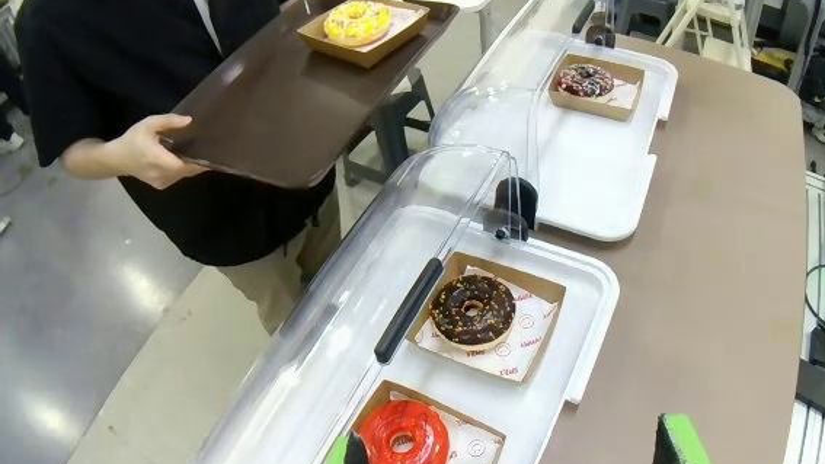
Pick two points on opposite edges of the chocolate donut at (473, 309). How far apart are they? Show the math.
Real span ≈ 9.3 cm
Edge pixels: (446, 338), (501, 283)
Span in the image = √((501 − 446)² + (338 − 283)²) = 78 px
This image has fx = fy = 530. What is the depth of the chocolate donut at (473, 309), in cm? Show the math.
Depth = focal length × real span ÷ span in the image = 530 × 9.3 ÷ 78 = 63.2 cm
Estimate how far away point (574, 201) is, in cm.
72.8
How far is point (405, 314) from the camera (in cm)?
40.5
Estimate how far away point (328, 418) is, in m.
0.54
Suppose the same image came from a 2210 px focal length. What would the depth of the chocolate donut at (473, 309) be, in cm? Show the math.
Depth = focal length × real span ÷ span in the image = 2210 × 9.3 ÷ 78 = 263.5 cm
